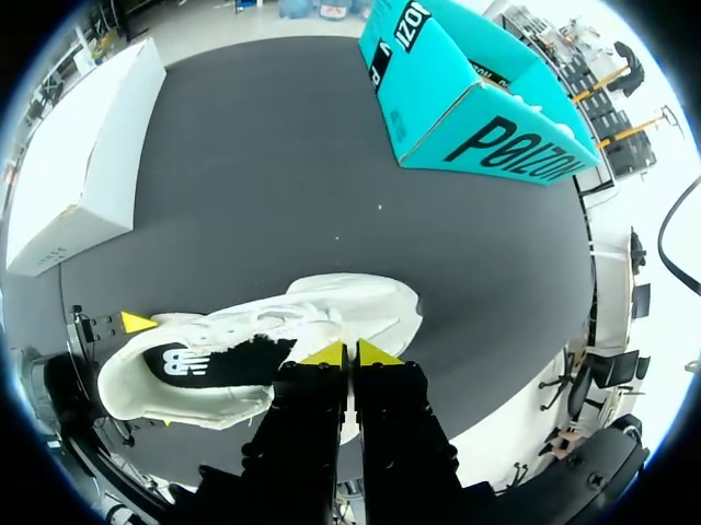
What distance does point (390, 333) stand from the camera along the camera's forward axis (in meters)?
0.17

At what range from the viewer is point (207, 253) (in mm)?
205

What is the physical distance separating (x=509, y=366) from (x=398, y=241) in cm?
28.8

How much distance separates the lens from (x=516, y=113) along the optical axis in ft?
0.48

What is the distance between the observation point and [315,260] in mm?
231

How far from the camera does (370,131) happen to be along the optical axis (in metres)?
0.26

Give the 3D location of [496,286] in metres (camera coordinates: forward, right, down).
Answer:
(0.286, 0.207, 0.040)

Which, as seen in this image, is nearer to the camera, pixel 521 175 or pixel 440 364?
pixel 440 364

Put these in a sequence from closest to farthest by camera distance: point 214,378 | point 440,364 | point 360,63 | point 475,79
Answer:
1. point 475,79
2. point 214,378
3. point 440,364
4. point 360,63

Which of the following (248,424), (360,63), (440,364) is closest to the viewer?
(248,424)

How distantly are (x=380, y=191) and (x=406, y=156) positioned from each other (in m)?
0.05

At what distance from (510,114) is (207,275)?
0.34 meters

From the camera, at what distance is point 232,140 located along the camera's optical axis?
0.22 m

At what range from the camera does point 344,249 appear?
9.42 inches

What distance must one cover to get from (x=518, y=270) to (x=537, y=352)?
0.18m

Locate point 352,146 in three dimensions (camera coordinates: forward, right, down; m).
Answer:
(0.255, -0.001, -0.134)

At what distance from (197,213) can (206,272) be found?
0.213 ft

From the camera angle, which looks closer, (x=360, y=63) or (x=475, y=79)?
(x=475, y=79)

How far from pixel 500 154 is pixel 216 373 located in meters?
0.40

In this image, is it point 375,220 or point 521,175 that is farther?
point 521,175

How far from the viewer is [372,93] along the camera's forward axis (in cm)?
27.4

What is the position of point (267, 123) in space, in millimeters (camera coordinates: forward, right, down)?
(234, -103, -164)

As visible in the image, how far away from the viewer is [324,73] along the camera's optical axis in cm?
26.1
